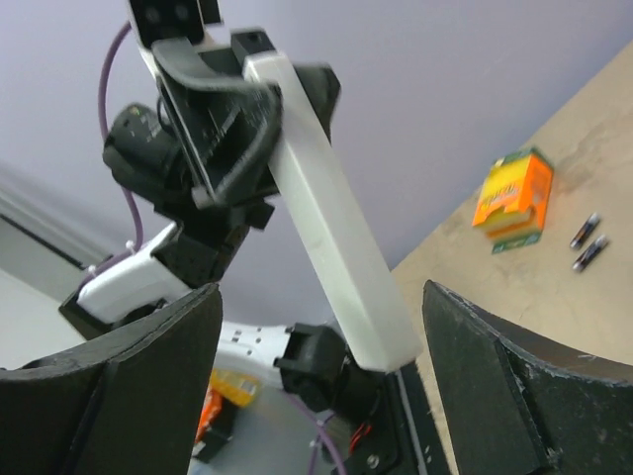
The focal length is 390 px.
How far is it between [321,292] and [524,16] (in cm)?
57.8

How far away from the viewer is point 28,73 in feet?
2.027

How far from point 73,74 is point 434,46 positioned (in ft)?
1.887

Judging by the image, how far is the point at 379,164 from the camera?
672 millimetres

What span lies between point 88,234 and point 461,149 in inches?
27.70

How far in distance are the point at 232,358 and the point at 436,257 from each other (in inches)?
13.91

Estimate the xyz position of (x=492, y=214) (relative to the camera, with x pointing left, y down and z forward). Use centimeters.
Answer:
(-21.6, -3.8, 49.8)

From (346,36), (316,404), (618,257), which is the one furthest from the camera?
(346,36)

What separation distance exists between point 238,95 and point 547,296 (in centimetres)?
38.7

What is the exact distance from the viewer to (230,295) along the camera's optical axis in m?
0.796

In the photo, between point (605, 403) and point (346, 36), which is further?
point (346, 36)

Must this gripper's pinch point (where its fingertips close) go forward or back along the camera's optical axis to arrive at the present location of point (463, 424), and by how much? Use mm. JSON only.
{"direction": "back", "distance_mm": 45}

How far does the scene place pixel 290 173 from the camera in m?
0.171

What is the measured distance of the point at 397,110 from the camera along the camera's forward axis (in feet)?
2.084

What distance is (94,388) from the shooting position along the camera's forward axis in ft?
0.219

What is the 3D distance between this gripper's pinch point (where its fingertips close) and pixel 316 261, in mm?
31

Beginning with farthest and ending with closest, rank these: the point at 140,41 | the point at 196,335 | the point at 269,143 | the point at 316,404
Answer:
the point at 316,404 → the point at 140,41 → the point at 269,143 → the point at 196,335

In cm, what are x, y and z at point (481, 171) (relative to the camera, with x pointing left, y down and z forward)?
(-27.3, -12.5, 67.6)

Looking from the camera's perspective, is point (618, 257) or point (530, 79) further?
point (530, 79)

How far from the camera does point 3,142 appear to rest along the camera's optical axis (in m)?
0.666

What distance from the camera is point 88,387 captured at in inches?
2.56

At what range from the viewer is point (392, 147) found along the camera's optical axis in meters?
0.660

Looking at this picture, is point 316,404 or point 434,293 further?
point 316,404

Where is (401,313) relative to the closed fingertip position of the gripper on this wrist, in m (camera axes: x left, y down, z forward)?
(-0.033, 0.011, 0.010)

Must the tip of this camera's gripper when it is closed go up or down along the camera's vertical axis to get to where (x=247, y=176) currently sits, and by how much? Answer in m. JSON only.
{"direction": "up", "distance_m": 0.051}

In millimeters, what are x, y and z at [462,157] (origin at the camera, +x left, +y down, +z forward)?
(-237, -147, 667)
